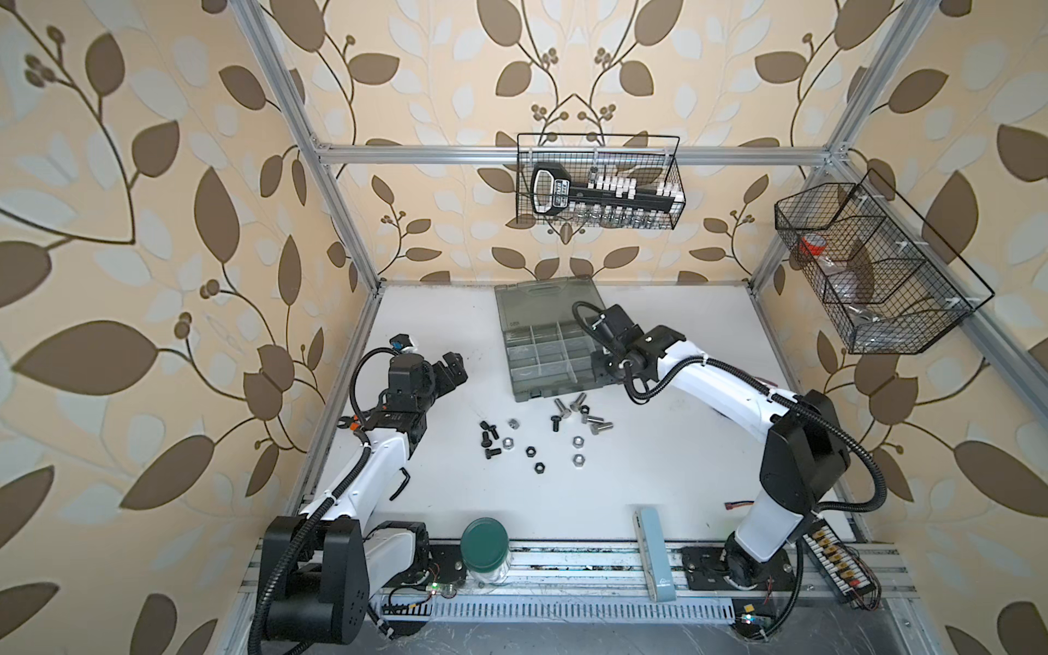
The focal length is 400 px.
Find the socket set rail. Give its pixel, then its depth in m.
(598, 201), 0.858 m
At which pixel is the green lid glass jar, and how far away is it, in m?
(484, 544), 0.686 m
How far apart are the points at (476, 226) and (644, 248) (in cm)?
48.6
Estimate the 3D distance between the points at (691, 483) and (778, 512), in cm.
42.4
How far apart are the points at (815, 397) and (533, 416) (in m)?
0.600
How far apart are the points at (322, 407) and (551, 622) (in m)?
0.723
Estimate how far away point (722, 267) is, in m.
1.207
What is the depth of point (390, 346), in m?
0.755
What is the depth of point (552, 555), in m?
0.773
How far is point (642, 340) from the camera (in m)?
0.638
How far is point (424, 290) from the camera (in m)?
1.223
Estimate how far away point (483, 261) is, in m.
1.205
